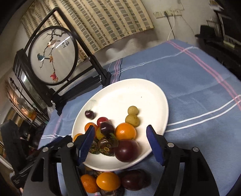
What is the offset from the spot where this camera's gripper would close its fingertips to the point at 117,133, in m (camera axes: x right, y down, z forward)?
(-0.007, 0.018, 0.029)

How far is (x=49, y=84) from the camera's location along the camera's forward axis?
370 mm

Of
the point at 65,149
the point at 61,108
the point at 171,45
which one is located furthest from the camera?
the point at 61,108

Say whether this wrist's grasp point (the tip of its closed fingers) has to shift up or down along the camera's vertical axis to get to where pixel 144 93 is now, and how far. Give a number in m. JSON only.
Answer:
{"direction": "up", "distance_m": 0.061}

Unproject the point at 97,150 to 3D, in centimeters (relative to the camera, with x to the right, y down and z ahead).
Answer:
(-4.9, 9.9, 17.0)

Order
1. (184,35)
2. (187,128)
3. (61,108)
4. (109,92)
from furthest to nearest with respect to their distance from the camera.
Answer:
(184,35), (61,108), (109,92), (187,128)

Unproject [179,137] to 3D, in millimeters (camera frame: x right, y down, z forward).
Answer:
(105, 62, 134)

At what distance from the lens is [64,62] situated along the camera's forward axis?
333 millimetres

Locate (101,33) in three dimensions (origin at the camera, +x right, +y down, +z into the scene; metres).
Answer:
(-0.195, -0.687, 0.721)

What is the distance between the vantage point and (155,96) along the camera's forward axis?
202 mm

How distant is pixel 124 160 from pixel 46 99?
1.642 meters

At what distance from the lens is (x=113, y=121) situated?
0.757 ft

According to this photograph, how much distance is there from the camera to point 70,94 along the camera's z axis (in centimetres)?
44.5

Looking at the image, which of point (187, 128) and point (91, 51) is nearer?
point (187, 128)

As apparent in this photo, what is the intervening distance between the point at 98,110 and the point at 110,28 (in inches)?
32.19

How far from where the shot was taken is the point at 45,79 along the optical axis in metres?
0.352

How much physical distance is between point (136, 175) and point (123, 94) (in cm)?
22.0

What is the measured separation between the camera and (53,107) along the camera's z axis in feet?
3.587

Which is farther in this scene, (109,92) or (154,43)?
(154,43)

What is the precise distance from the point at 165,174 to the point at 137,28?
90.3 cm

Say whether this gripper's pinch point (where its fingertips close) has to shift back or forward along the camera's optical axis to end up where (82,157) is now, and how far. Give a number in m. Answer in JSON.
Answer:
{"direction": "back", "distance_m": 0.060}

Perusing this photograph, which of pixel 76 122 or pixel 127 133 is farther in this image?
pixel 76 122

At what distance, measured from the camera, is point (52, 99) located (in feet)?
1.426

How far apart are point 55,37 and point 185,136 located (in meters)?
0.536

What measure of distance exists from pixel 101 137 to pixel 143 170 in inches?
3.93

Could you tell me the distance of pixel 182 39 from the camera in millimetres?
673

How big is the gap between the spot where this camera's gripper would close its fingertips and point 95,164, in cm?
9.8
